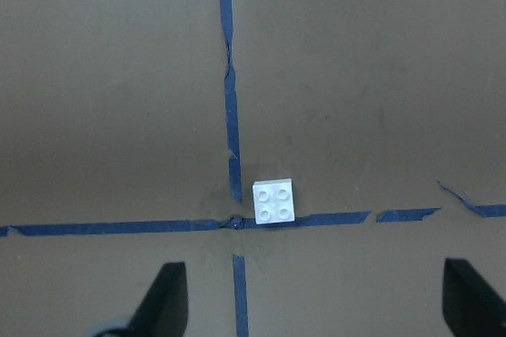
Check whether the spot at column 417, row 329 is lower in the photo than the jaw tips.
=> yes
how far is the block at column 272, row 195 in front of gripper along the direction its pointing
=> approx. 0.182 m
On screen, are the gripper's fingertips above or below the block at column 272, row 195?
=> below
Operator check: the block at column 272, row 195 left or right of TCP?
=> left
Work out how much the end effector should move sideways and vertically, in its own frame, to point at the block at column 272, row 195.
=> 0.019 m left; 0.025 m down
